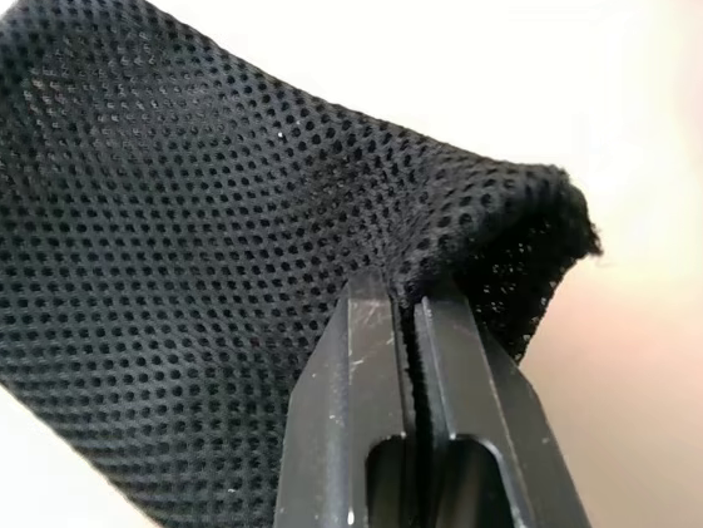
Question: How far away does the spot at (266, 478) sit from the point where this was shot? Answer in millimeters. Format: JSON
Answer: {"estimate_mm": 87}

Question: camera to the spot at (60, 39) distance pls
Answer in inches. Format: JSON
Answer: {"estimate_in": 4.6}

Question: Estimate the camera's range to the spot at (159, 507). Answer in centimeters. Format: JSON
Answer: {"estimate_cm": 8.7}

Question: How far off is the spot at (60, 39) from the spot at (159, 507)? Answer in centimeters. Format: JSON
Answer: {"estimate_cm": 10.7}

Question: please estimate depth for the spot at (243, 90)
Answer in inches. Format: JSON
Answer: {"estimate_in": 4.8}

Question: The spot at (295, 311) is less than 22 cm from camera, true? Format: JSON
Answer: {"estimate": true}

